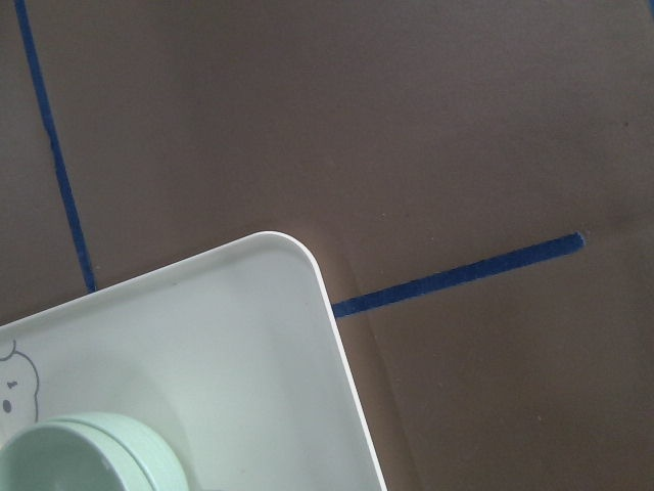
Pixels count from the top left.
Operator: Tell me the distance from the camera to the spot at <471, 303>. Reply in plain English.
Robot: Looking through the camera, the spot at <471, 303> is about 0.276 meters away.
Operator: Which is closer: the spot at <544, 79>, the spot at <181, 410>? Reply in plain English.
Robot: Of the spot at <544, 79> and the spot at <181, 410>, the one in front from the camera's view is the spot at <544, 79>.
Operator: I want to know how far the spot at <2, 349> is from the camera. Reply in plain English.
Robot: The depth of the spot at <2, 349> is 0.379 meters.
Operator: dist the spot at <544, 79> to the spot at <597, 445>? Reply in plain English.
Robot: The real-world distance between the spot at <544, 79> and the spot at <597, 445> is approximately 0.204 meters.
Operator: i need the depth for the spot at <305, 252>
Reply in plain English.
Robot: The camera's distance to the spot at <305, 252> comes out to 0.297 meters.
